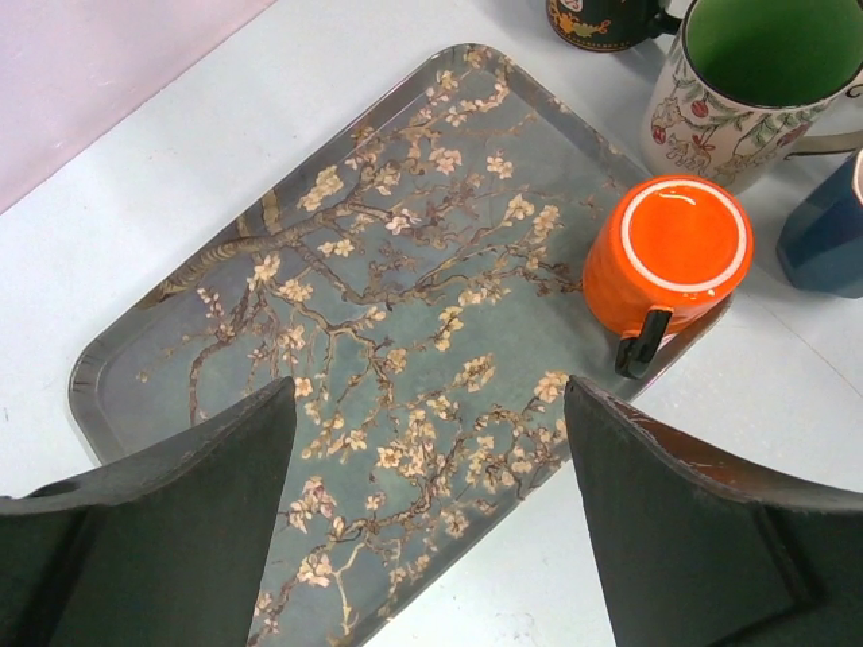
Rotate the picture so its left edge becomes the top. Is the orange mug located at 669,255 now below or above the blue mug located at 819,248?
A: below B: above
B
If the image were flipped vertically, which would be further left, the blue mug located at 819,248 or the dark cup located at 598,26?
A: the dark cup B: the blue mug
A
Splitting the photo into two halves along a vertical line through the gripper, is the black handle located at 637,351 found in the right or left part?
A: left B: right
B
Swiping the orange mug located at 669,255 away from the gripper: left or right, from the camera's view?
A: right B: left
A
